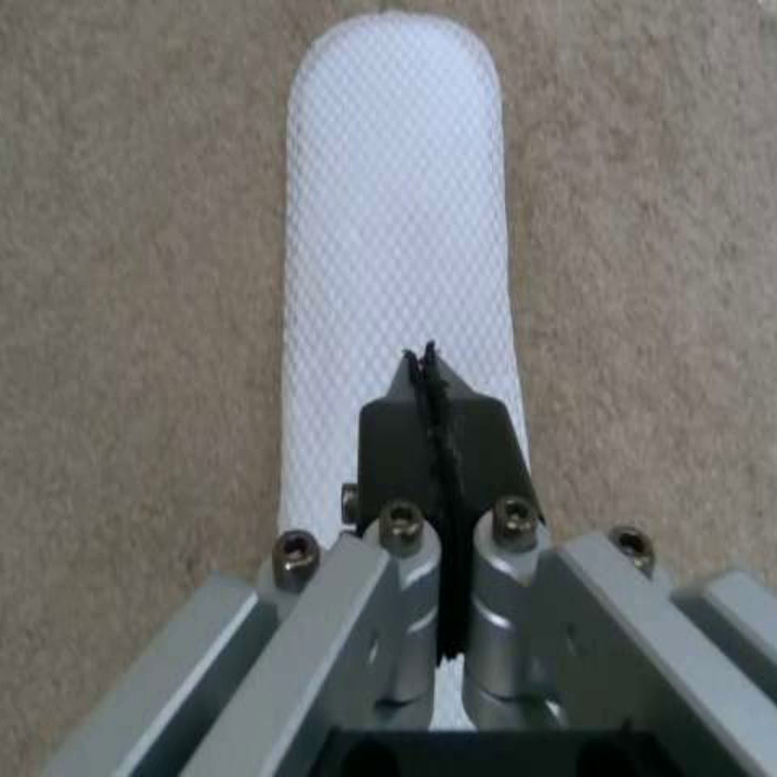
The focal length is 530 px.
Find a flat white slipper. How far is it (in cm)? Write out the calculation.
Pixel: (392, 270)
Edges: (284, 276), (507, 280)
Size in pixels = √((507 - 284)² + (280 - 276)²) = 223 px
Real size ≈ 9.2 cm
Depth = focal length × real size / size in pixels = 530 × 9.2 / 223 = 21.9 cm
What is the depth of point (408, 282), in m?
0.208
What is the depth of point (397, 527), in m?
0.095
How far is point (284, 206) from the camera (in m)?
0.210
